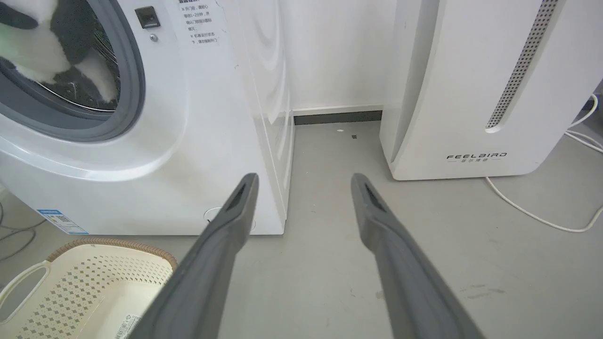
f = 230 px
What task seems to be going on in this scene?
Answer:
The gripper seems to be doing a laundry task.
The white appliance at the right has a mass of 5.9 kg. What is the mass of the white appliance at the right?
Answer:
The white appliance at the right has a mass of 5.9 kg.
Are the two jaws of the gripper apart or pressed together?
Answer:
Apart
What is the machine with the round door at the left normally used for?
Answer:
Washing clothes
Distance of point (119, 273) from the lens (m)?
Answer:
0.50 m
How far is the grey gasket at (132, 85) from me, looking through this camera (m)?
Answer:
0.32 m
